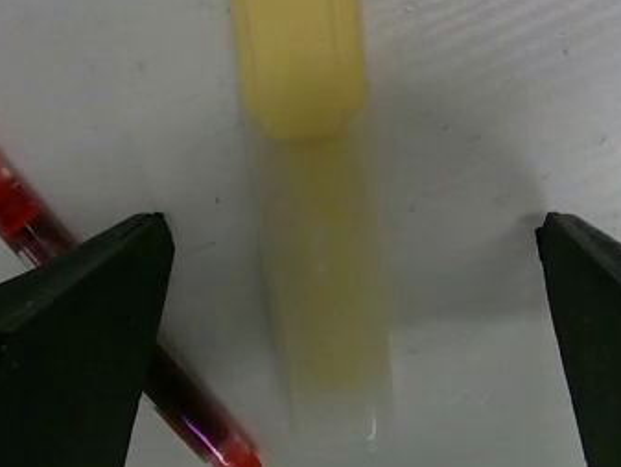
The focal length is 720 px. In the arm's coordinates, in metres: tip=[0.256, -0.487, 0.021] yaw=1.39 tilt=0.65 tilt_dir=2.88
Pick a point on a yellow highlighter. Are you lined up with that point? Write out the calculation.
Yellow highlighter: pixel (290, 28)
Where the gripper would land if lowered straight down: (354, 227)
Error right in the image ≈ -0.011 m
Error up in the image ≈ 0.042 m
Image right, in the arm's axes = (cos(yaw), sin(yaw)) = (cos(1.39), sin(1.39)) = (0.180, 0.984)
Image up, in the arm's axes = (-sin(yaw), cos(yaw)) = (-0.984, 0.180)
Move = error right * image right + error up * image up = -0.011 * (0.180, 0.984) + 0.042 * (-0.984, 0.180) = (-0.043, -0.003) m
Goal = tip + move = (0.256, -0.487) + (-0.043, -0.003) = (0.213, -0.490) m
Length of the move = sqrt((-0.043)^2 + (-0.003)^2) = 0.043 m
Lined up (within 0.02 m)? 0.043 >= 0.02, so no
